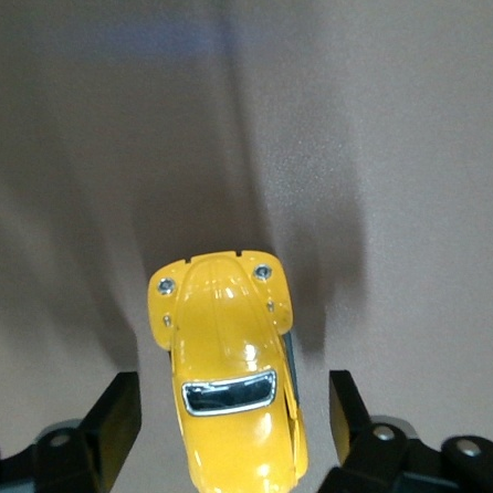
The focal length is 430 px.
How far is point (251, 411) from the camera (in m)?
0.140
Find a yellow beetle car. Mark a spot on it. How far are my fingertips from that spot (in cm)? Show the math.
Where the fingertips would meet: at (235, 385), depth ≈ 16.4 cm
Yellow beetle car: at (230, 387), depth ≈ 13.8 cm
Forward = object depth - fingertip depth = 13.8 - 16.4 = -2.6 cm
Right of the fingertips ≈ 0.0 cm
Down from the fingertips ≈ -0.9 cm
Distance = √(forward² + right² + down²) = √((-2.6)² + 0.0² + (-0.9)²) = 2.8 cm
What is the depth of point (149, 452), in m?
0.174
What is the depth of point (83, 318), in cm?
15.3
